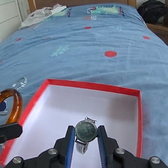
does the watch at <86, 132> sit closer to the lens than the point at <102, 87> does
yep
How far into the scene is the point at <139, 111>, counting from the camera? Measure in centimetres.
The point at <139, 111> sits about 18.0 cm away.
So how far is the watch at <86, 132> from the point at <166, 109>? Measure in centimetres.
My estimate is 18.9 cm.
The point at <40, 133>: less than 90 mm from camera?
nope
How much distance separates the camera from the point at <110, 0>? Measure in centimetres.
Looks like 126.7 cm.
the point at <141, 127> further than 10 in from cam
nope
